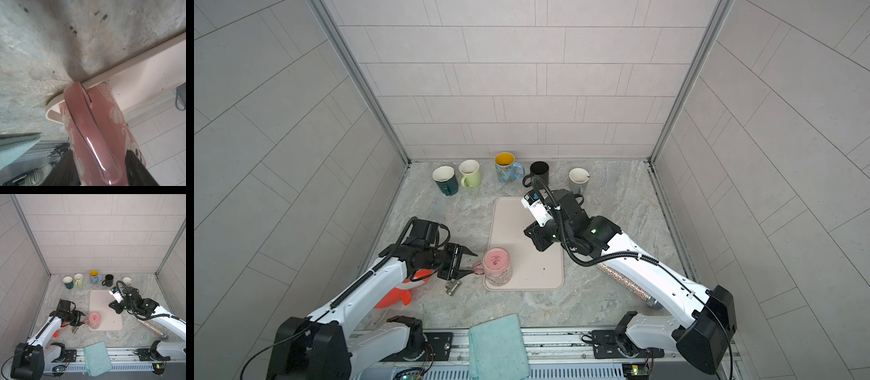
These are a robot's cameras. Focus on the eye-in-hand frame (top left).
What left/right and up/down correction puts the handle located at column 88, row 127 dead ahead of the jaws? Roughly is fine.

1 centimeter to the left, then 2 centimeters up

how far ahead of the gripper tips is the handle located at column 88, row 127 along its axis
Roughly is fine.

around 1 centimeter

